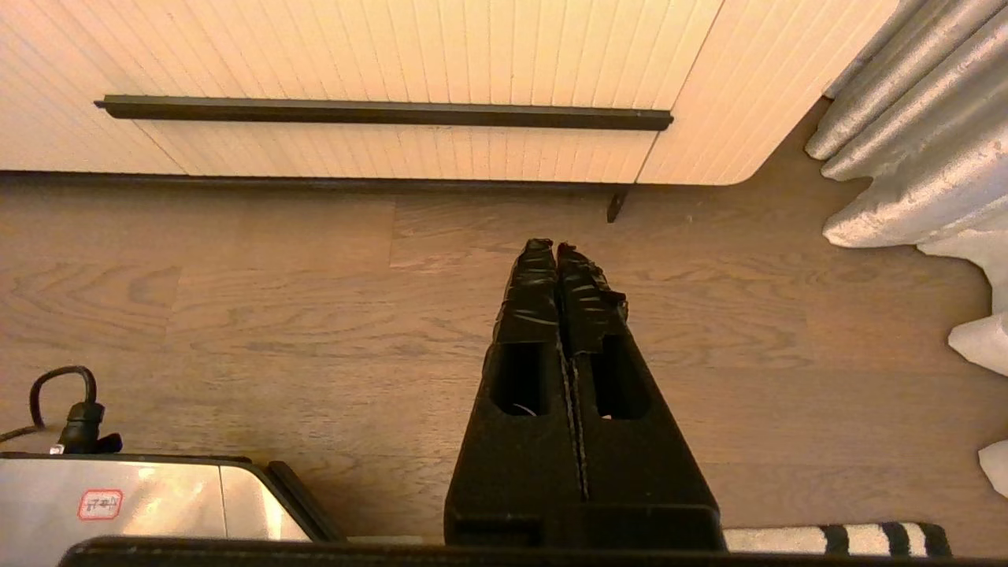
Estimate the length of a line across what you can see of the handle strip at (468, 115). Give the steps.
Real size ≈ 59.7 cm
Opposite edges: (96, 106), (671, 121)
Size in the image = √((671 - 96)² + (121 - 106)²) = 575 px
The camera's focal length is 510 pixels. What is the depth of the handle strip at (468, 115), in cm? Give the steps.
Distance = focal length × real size / size in the image = 510 × 59.7 / 575 = 53.0 cm
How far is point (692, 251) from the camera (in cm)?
77.0
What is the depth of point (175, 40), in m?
0.45
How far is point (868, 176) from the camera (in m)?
0.80
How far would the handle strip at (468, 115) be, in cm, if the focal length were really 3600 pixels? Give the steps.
Distance = focal length × real size / size in the image = 3600 × 59.7 / 575 = 373.8 cm
